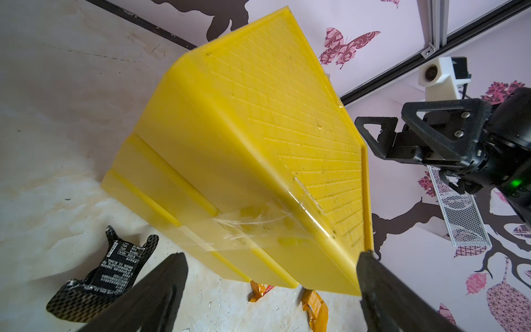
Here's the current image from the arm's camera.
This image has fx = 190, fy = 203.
### The black cookie packet near 83,296 sits on which side of the fingers, left or right?
[A] right [B] left
B

### how far forward along the gripper's pointing direction is the black cookie packet near 83,296 relative to the finger tips
[A] 40mm [B] 25mm [C] 16mm
A

### If I want the jaws centered on the black cookie packet near 83,296 vertically in the wrist view, how far up or down do I go?
[A] 102mm down [B] 102mm up
A

